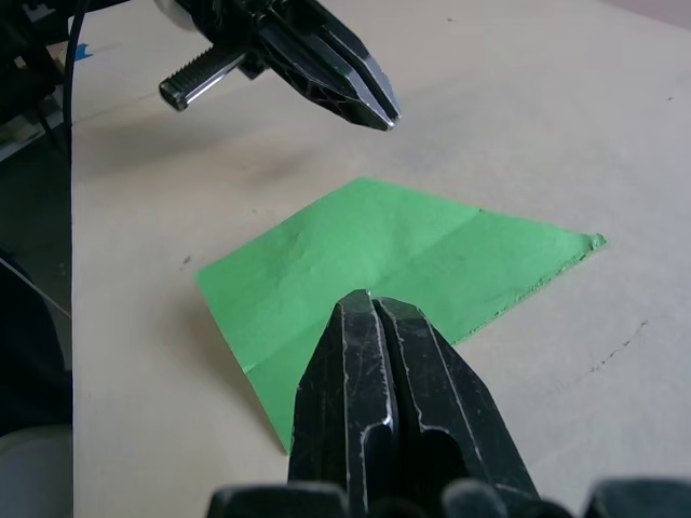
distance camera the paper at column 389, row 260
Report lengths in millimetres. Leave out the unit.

173

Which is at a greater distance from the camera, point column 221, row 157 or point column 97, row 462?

point column 221, row 157

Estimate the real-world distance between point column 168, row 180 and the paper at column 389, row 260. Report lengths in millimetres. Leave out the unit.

140

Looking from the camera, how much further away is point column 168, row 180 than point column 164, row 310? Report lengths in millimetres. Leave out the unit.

62

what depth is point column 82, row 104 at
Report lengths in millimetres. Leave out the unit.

302

